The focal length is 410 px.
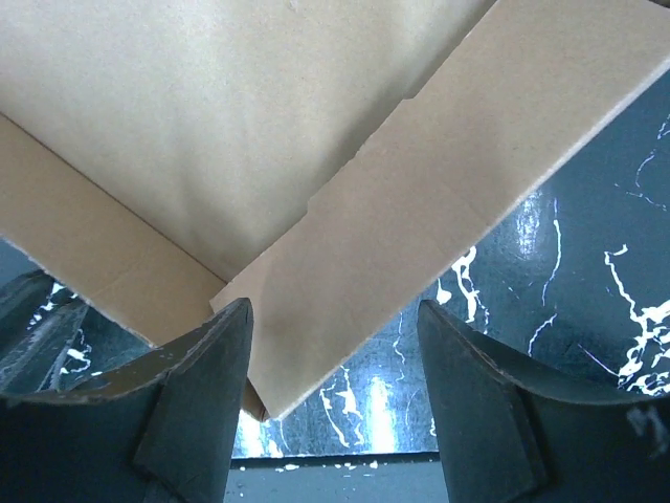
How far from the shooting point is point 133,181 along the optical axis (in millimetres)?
183

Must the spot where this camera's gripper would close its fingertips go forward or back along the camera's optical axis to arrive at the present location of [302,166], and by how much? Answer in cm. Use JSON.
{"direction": "forward", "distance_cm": 3.2}

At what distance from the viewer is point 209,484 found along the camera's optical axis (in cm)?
10.0

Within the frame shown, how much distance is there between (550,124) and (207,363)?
118 millimetres

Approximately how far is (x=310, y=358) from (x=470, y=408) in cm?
7.1

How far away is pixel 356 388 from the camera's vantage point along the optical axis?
225mm

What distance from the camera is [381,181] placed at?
14.9 cm

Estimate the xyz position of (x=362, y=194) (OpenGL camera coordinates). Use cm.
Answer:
(0.9, 2.3, -15.2)

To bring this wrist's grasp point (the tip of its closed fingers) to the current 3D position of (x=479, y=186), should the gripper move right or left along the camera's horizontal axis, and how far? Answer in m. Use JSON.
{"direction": "right", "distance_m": 0.047}

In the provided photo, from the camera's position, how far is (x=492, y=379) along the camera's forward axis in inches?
3.12

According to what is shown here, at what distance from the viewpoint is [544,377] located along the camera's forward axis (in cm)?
7.8

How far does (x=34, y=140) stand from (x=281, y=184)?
10.8cm

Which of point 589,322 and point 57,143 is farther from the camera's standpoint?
point 589,322

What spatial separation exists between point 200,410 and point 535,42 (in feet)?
0.47

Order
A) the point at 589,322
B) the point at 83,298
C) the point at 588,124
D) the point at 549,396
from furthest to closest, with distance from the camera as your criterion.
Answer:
the point at 589,322
the point at 83,298
the point at 588,124
the point at 549,396

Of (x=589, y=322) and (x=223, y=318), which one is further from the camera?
(x=589, y=322)

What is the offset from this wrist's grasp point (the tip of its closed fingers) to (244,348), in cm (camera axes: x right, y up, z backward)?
(-2.9, -1.1, 1.4)

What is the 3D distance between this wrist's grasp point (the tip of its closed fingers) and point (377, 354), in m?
0.08

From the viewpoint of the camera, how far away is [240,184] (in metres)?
0.18

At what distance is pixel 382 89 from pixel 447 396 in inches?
4.84

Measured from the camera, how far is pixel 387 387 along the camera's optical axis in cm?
22.4

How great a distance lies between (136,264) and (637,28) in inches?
7.38

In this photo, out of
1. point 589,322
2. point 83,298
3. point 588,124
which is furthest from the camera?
point 589,322

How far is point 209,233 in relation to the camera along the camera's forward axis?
19.2cm

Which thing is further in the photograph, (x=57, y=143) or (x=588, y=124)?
(x=57, y=143)

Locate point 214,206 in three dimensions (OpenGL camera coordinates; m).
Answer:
(-0.057, 0.022, -0.187)

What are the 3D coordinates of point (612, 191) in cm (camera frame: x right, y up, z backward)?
(12.4, 2.9, -18.4)
